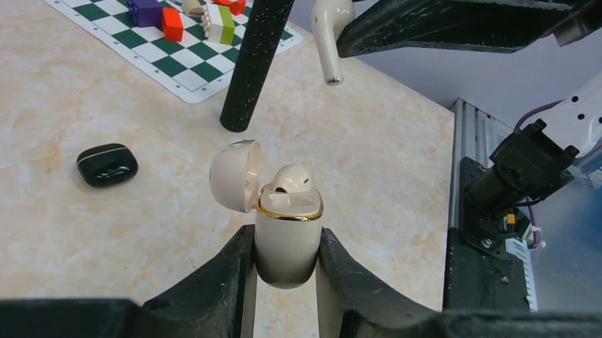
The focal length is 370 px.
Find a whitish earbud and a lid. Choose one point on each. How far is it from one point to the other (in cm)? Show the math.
Whitish earbud: at (292, 178), depth: about 12.2 cm
Lid: at (235, 163), depth: about 11.2 cm
Offset in the image plane: about 1.8 cm
Depth offset = 12.2 - 11.2 = 1.0 cm
Straight-line distance = sqrt(offset in the image plane^2 + depth offset^2) = sqrt(1.8^2 + 1.0^2) = 2.1 cm
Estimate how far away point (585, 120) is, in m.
0.412
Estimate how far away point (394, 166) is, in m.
0.556
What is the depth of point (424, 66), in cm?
76.5
